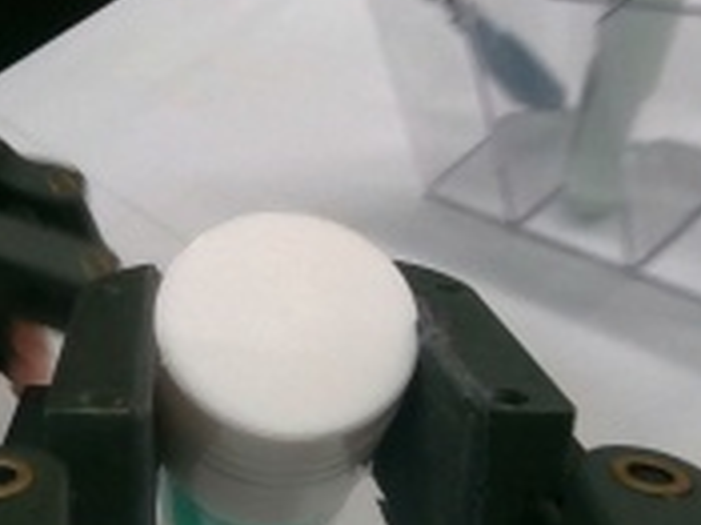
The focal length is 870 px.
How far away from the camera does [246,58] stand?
44.8 cm

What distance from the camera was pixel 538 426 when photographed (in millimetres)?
78

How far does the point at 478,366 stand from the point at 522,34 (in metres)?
0.16

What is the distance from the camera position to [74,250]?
0.525 feet

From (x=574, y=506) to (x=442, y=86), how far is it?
20.7 centimetres

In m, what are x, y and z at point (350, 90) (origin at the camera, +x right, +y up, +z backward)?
(-0.002, 0.076, -0.393)

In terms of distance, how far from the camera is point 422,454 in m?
0.09

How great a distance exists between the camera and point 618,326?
9.74 inches

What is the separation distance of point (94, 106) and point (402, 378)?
409 mm

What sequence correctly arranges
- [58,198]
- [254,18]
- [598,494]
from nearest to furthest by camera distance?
[598,494]
[58,198]
[254,18]

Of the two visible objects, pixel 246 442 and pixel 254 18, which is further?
pixel 254 18

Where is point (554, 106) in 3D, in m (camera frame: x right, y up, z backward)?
(0.051, 0.040, -0.238)

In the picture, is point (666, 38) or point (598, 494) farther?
point (666, 38)

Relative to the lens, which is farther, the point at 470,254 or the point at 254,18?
the point at 254,18

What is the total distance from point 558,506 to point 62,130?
1.377 ft

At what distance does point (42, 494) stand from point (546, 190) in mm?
217

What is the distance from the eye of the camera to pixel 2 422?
284 millimetres

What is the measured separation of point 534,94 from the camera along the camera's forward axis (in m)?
0.24

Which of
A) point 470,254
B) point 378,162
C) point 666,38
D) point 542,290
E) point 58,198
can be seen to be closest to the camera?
point 58,198

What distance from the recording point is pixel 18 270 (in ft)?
0.51

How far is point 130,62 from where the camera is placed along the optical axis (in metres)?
0.49

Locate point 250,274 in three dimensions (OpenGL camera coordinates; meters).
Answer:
(-0.011, -0.001, -0.097)

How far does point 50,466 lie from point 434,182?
0.811 feet
